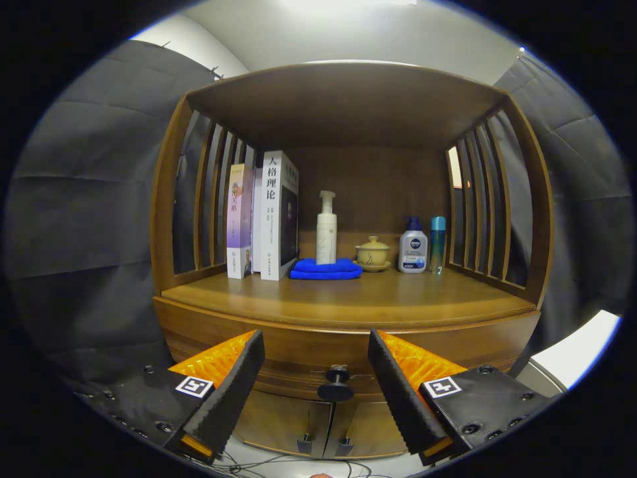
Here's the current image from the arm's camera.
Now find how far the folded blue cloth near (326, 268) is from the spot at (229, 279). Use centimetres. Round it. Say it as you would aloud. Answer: eighteen centimetres
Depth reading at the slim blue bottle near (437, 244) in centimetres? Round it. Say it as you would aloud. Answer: forty-three centimetres
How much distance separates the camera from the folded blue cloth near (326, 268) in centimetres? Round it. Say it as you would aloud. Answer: thirty-nine centimetres
